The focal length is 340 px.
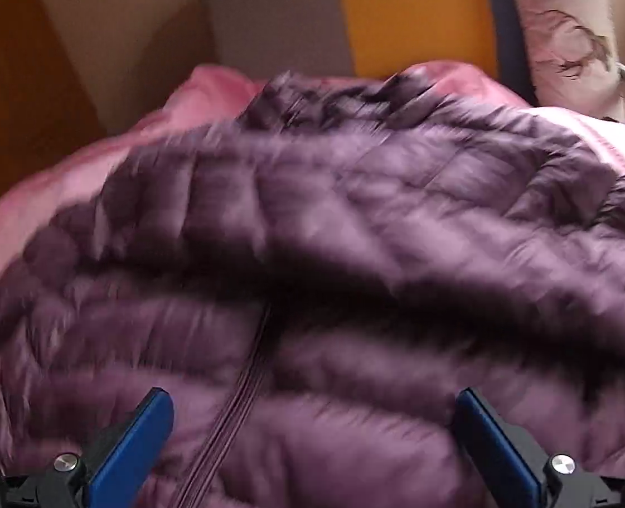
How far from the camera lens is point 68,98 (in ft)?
3.705

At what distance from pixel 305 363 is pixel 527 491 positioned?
0.104m

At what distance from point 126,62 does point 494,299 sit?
1.620 metres

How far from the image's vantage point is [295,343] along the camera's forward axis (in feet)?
0.503

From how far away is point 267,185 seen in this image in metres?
0.195

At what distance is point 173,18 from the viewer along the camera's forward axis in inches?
40.31

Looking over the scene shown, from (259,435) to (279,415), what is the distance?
1.2cm

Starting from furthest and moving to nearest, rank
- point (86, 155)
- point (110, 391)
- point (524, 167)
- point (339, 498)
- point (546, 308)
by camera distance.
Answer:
point (86, 155) > point (524, 167) > point (110, 391) > point (546, 308) > point (339, 498)

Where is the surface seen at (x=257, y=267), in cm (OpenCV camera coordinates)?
(-2.8, 0.7, 17.2)

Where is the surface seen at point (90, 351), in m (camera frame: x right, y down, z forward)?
(-0.128, 0.052, 0.160)

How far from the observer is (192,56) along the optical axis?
1.137m

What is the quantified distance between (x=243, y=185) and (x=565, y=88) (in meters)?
0.888

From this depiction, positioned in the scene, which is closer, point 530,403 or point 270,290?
point 530,403

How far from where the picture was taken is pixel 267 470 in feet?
0.367

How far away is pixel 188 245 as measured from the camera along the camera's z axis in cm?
18.7

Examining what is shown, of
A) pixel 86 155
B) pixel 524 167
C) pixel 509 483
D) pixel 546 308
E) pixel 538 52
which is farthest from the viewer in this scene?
pixel 538 52

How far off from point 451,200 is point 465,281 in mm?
58

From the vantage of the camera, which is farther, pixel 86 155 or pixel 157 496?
pixel 86 155

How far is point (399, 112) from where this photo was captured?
0.267 metres

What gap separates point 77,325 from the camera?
176mm

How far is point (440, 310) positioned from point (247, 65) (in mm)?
975

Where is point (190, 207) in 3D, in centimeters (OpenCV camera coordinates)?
(-7.3, -3.0, 19.8)

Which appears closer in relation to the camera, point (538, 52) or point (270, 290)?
point (270, 290)
